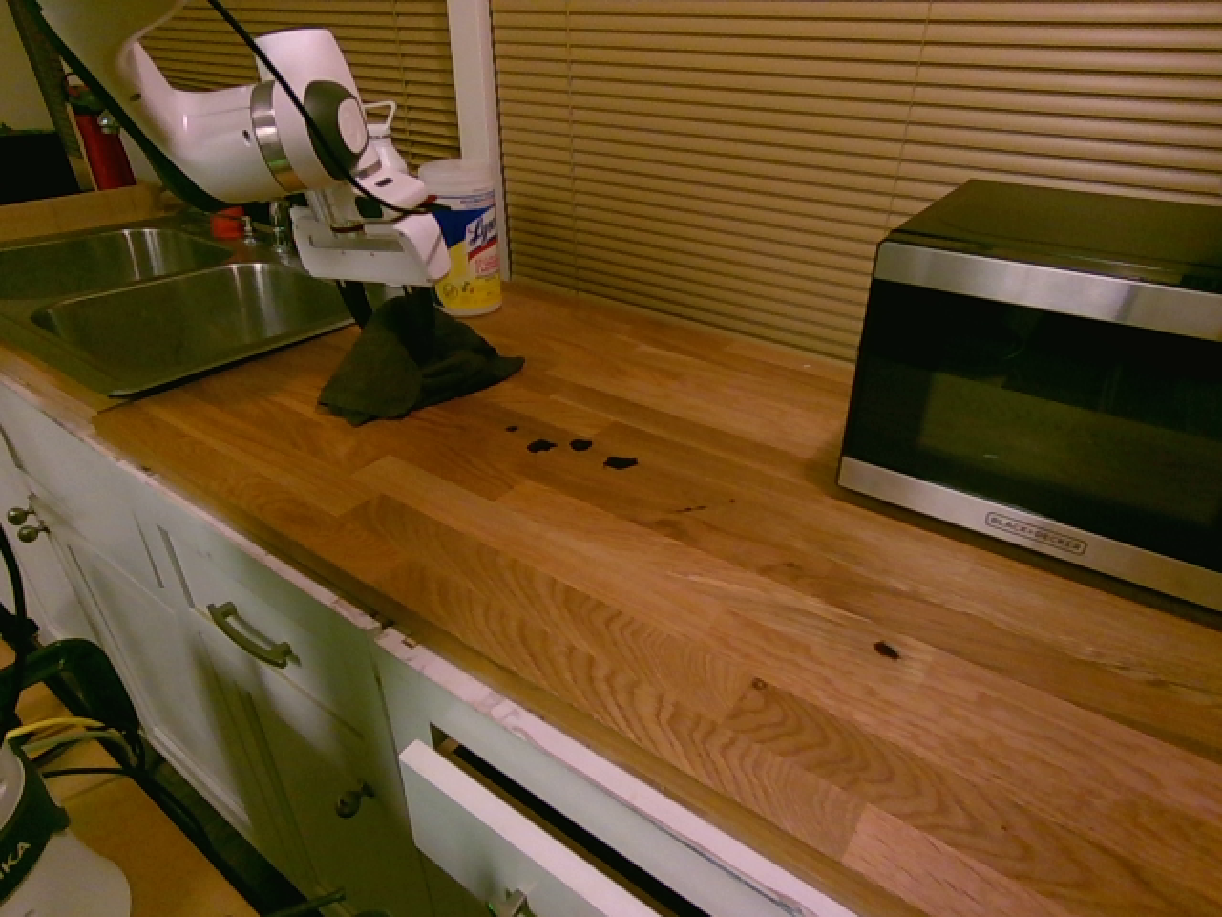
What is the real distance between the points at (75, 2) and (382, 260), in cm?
36.3
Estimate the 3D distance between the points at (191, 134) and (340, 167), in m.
0.121
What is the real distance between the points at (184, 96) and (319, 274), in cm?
25.1
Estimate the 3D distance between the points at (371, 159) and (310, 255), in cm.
15.7
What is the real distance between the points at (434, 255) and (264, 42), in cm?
23.6
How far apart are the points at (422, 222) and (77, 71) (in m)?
0.307
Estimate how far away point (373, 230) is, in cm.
78.5
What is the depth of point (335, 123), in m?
0.663
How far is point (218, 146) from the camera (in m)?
0.651
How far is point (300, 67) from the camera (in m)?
0.671
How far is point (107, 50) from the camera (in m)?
0.524
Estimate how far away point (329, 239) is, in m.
0.845
